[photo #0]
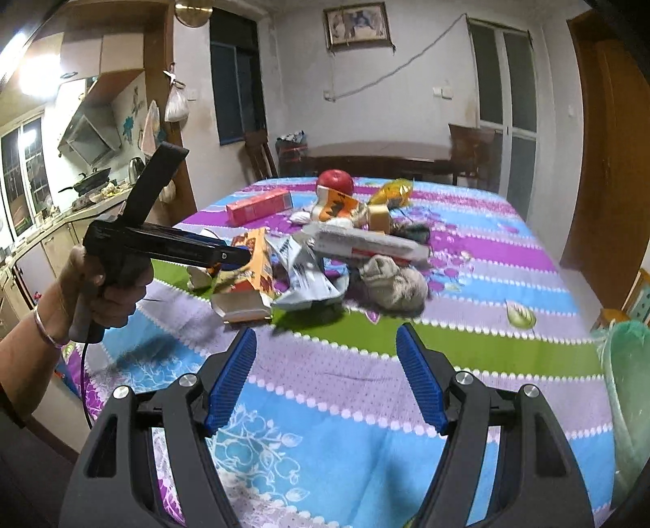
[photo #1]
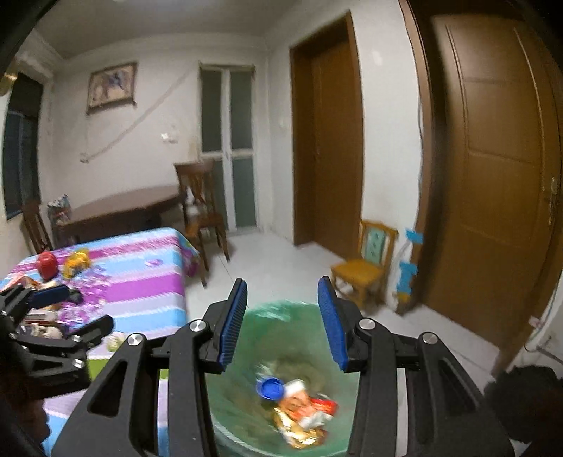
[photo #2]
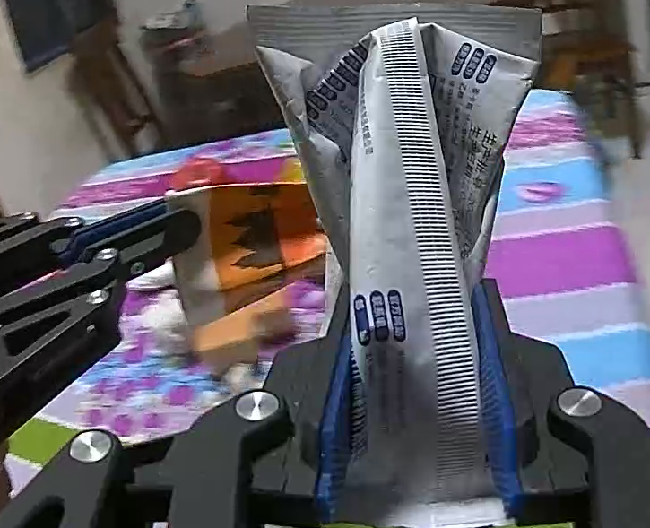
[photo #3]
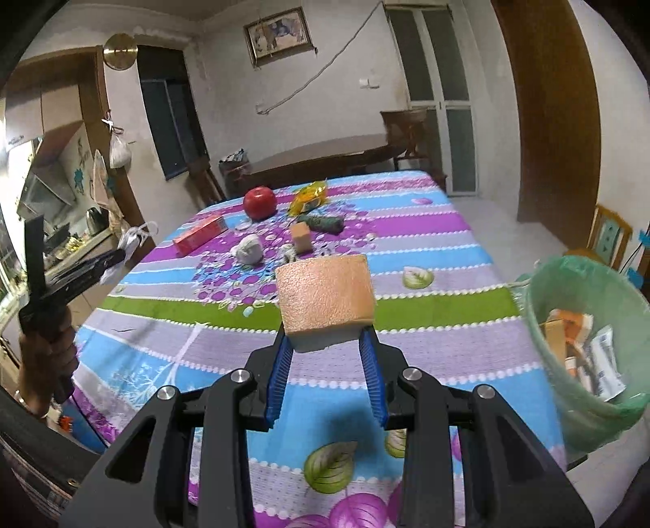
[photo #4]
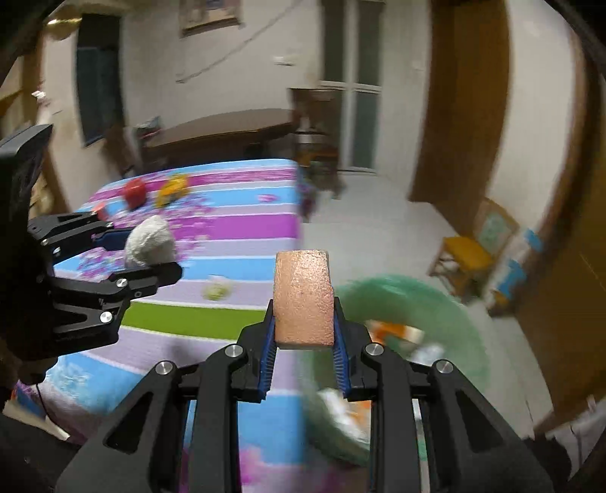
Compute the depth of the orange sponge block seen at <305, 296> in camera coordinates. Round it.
The depth is 11 cm.
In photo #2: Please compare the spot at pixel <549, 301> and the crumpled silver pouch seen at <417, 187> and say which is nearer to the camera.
Pretty sure it's the crumpled silver pouch seen at <417, 187>.
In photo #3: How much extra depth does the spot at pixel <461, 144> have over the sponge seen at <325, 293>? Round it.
The spot at pixel <461, 144> sits 185 cm further back.
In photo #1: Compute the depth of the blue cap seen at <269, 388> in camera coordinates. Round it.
That's 27 cm.
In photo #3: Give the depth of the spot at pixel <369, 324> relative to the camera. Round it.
Approximately 11 cm.
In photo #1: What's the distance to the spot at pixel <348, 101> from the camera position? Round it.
145 cm or so.
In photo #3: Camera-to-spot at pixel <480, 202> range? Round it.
Looks like 209 cm.
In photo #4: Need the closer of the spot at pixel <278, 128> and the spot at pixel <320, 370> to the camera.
The spot at pixel <320, 370> is the nearer one.
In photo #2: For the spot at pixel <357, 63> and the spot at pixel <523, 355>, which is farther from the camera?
The spot at pixel <357, 63> is further.
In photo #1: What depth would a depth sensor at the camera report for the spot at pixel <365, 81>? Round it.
Its depth is about 106 cm.
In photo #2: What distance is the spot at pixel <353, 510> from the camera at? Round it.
About 10 cm from the camera.
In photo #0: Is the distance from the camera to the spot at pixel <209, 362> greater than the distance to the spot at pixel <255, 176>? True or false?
False.
